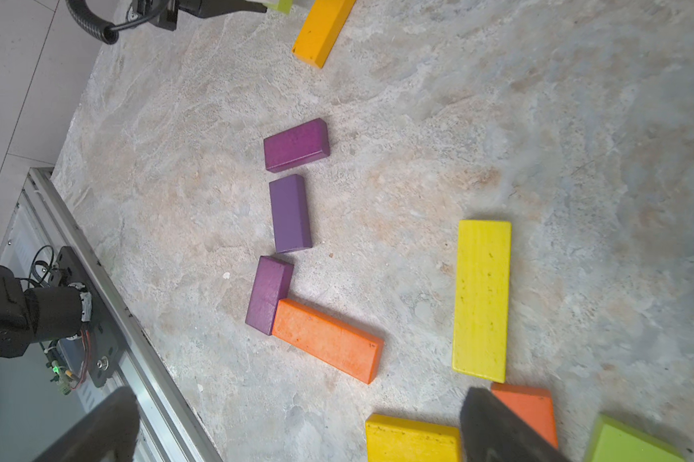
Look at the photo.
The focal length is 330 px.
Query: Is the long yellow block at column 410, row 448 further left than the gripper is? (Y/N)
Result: N
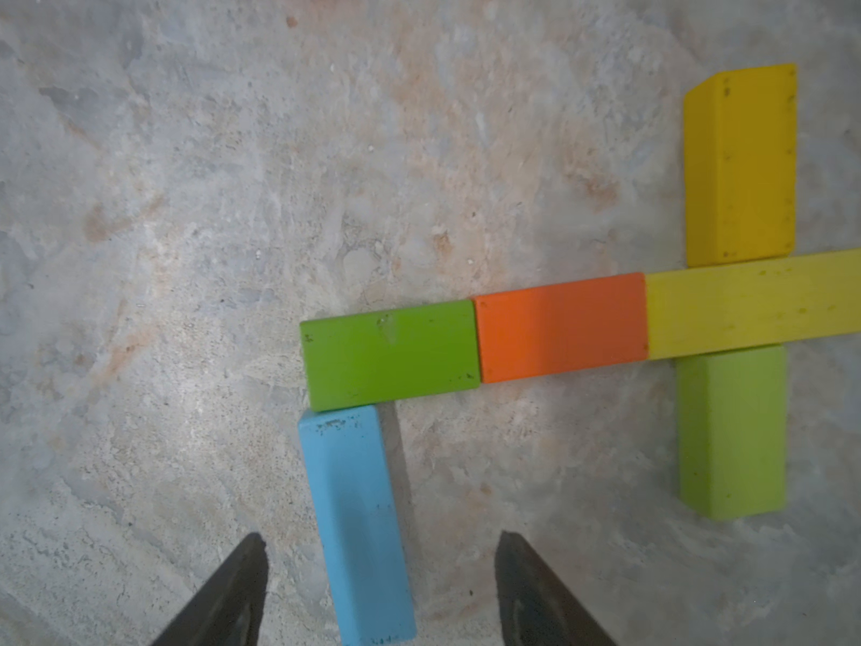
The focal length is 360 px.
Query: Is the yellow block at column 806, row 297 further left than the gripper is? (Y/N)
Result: N
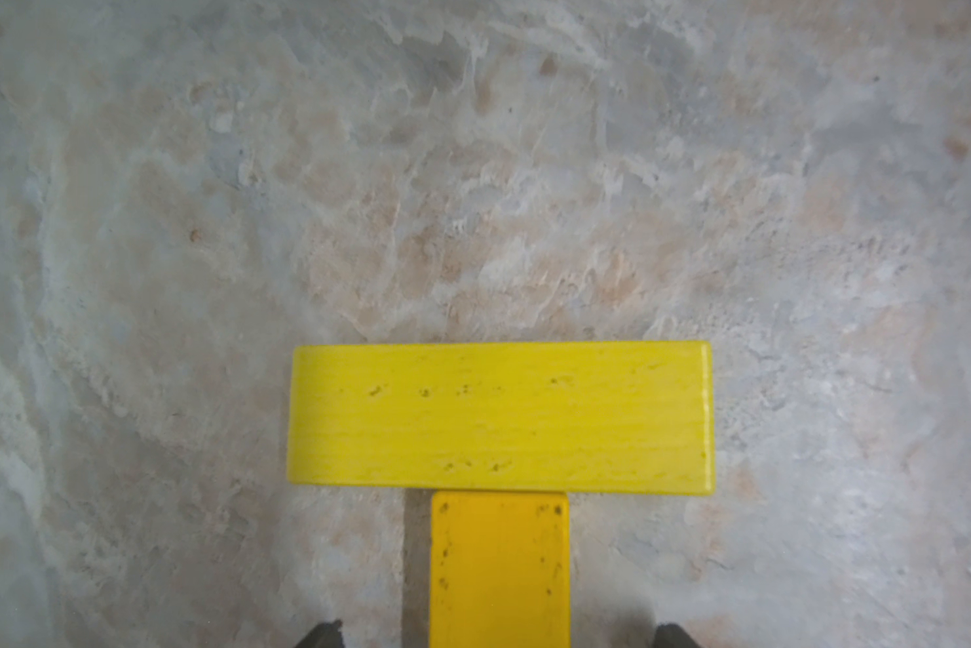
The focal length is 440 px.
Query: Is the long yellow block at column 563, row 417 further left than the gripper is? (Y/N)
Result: N
